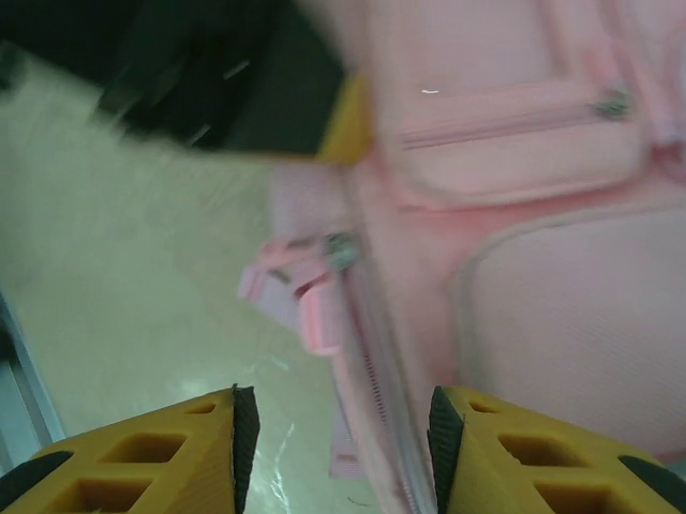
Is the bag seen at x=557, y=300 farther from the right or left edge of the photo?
left
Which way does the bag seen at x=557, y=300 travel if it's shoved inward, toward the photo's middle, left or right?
left
